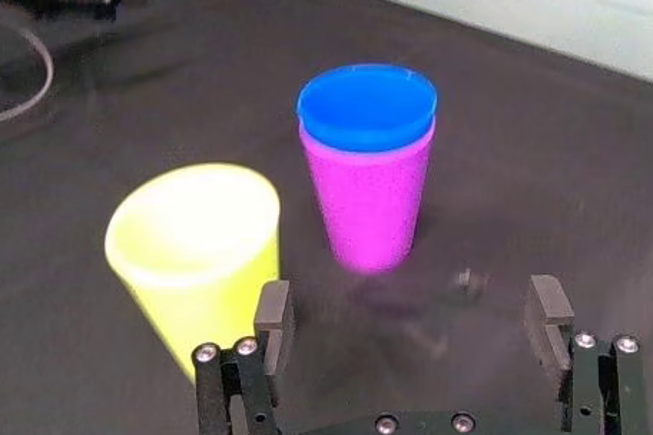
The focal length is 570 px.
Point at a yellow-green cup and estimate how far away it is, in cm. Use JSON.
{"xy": [191, 241], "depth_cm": 24.2}
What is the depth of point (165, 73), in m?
0.48
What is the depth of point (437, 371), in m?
0.25
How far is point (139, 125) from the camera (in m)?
0.42
